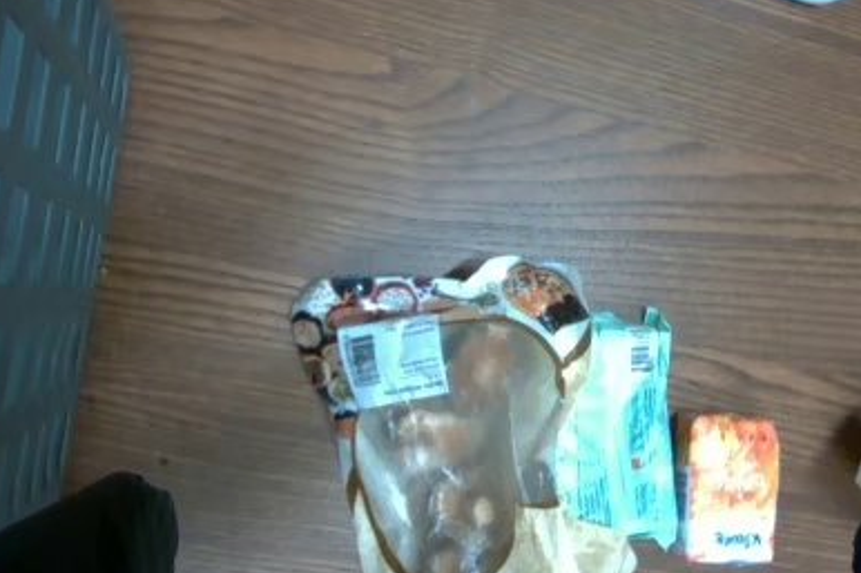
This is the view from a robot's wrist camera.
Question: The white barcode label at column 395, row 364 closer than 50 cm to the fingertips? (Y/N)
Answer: Y

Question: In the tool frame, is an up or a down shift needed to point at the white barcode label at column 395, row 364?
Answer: Move down.

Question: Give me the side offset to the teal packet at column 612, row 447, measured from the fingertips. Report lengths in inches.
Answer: Looks like 2.1 in right.

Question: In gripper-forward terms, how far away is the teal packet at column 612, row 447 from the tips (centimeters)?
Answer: Close to 22.4 cm.

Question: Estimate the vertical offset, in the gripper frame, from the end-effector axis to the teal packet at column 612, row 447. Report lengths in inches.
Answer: It's 7.0 in down in the gripper's frame.

